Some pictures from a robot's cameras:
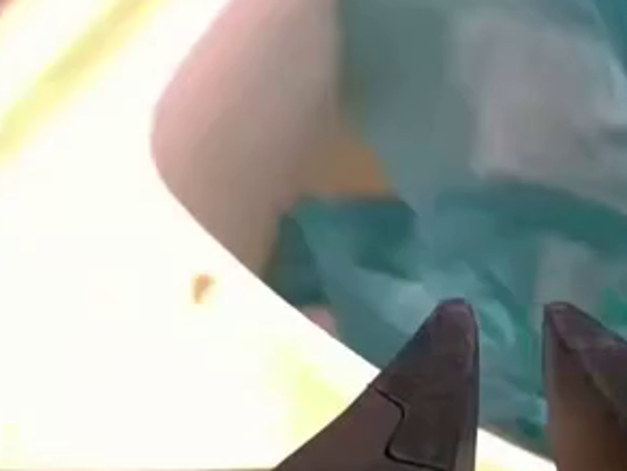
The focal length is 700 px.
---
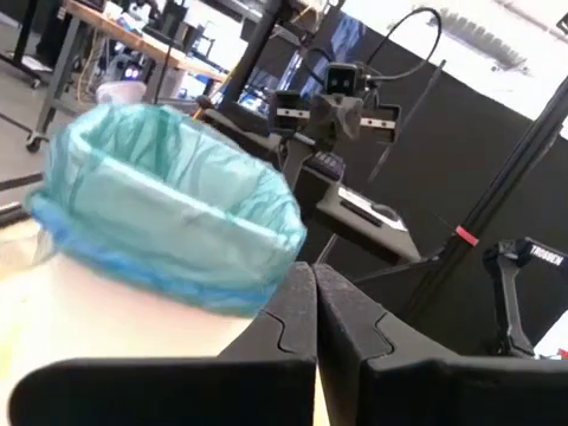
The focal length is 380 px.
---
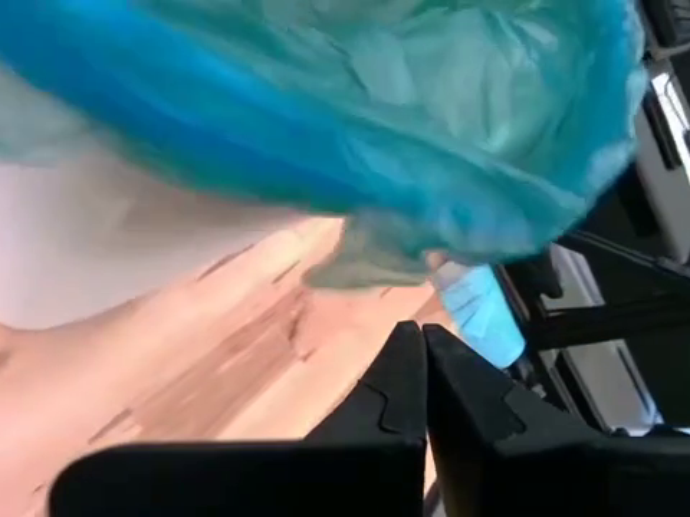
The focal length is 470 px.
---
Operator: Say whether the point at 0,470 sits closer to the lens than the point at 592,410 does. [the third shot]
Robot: Yes
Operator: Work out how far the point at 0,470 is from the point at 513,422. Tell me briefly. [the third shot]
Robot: Around 31.2 centimetres.
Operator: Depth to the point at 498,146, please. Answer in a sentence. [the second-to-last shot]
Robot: That's 245.5 centimetres.
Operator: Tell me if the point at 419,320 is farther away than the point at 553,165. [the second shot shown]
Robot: No
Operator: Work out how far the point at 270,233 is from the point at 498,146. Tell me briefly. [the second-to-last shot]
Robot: Around 261.8 centimetres, point to point.
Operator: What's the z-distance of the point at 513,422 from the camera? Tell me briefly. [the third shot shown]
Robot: Looks like 5.9 centimetres.
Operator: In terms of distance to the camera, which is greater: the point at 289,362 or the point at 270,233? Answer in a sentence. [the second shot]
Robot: I'd go with the point at 270,233.
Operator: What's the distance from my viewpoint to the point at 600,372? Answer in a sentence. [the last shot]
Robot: Its depth is about 241.1 centimetres.
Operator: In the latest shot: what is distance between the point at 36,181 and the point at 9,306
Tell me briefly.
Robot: Best guess: 8.3 centimetres.
